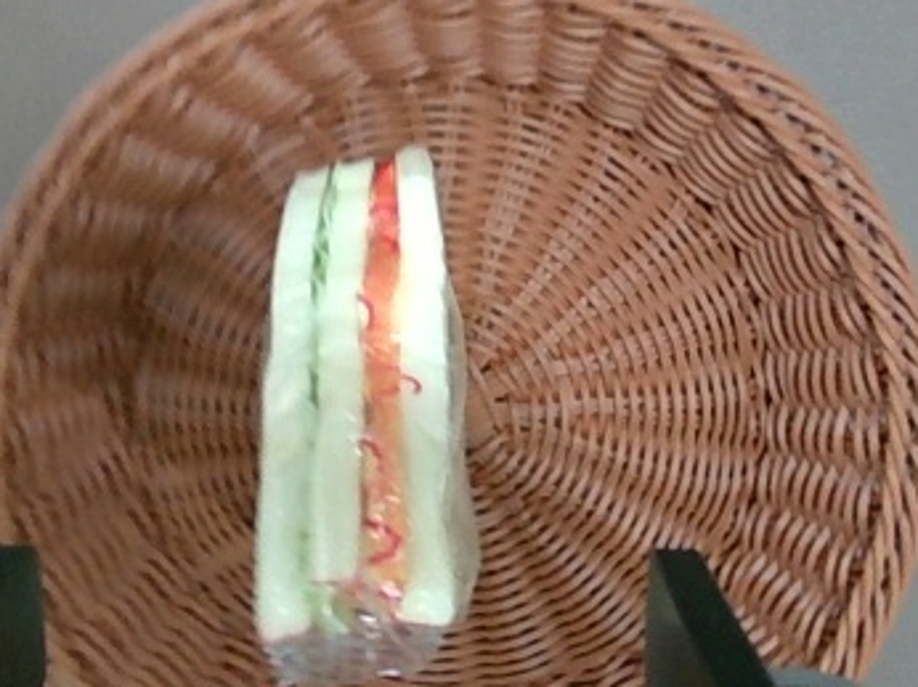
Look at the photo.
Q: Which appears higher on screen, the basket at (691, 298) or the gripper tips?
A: In the image, the basket at (691, 298) appears higher than the gripper tips.
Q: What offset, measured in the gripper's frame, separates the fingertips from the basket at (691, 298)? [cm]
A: Approximately 10.1 cm to the right, 0.1 cm up and 18.2 cm forward.
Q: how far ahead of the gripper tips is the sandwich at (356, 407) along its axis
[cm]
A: 10.0 cm more.
